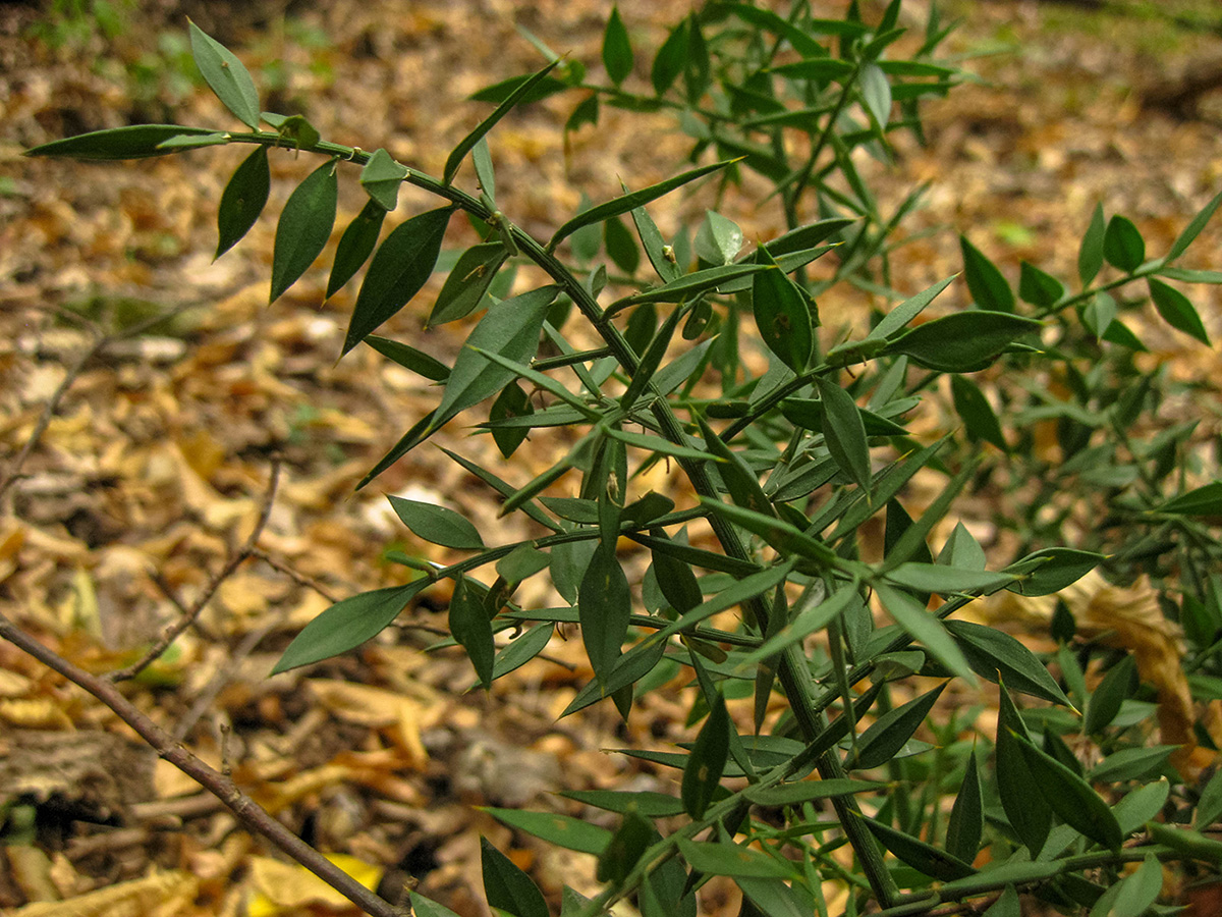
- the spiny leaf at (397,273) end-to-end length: 3 cm
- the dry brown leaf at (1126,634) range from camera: 29 cm
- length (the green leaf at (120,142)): 3 cm
